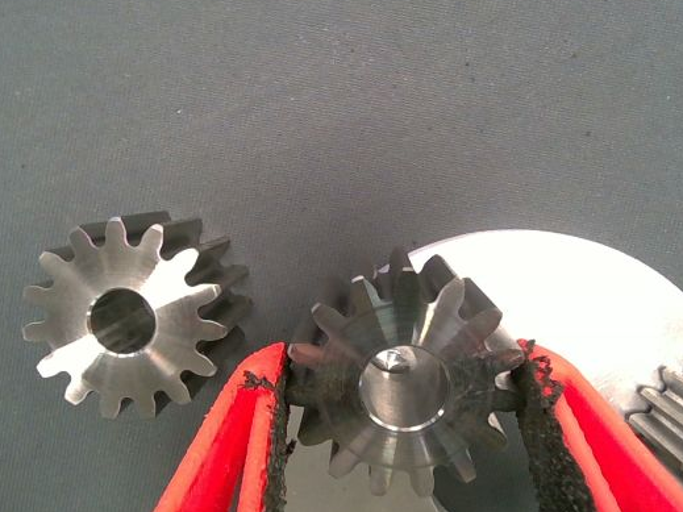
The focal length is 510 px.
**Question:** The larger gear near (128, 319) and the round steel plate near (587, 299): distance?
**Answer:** ~0.123 meters.

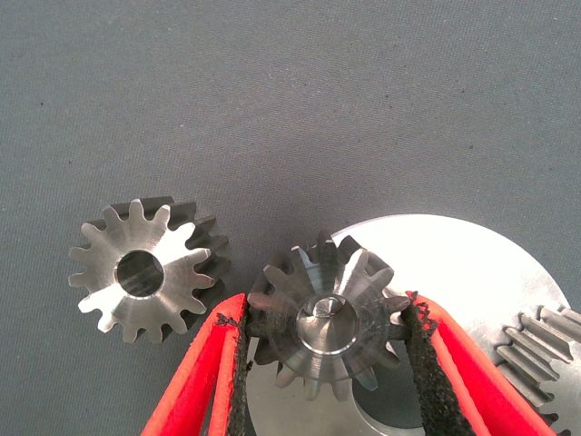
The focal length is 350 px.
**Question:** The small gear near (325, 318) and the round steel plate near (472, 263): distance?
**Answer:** ~0.077 meters.

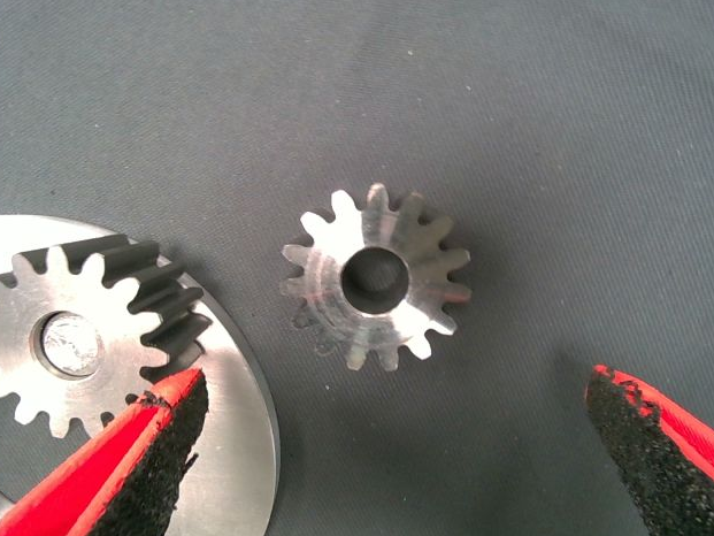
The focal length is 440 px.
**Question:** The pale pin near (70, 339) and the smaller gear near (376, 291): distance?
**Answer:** ~0.072 meters.

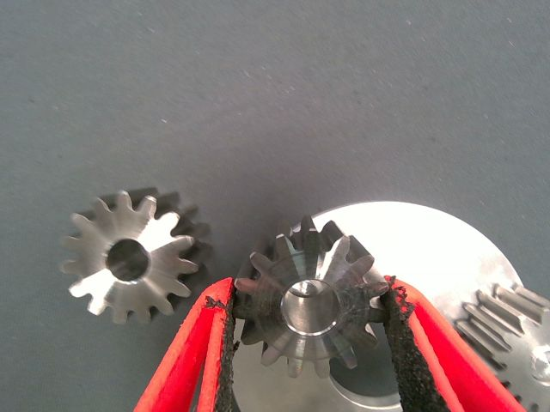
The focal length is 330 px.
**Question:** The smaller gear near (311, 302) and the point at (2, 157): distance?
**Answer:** ~0.150 meters.

